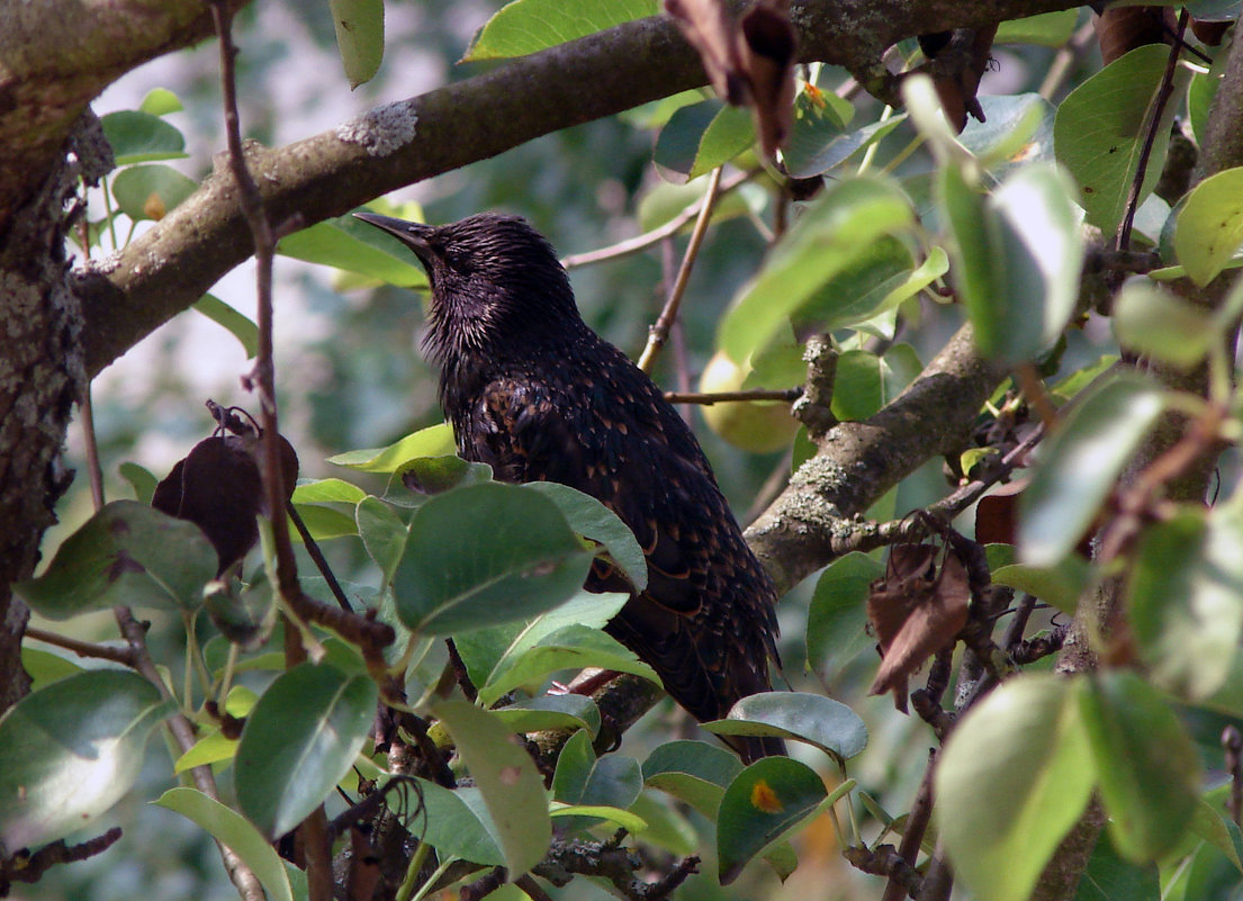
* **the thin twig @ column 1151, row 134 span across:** 3mm.
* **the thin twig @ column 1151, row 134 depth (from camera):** 548mm.
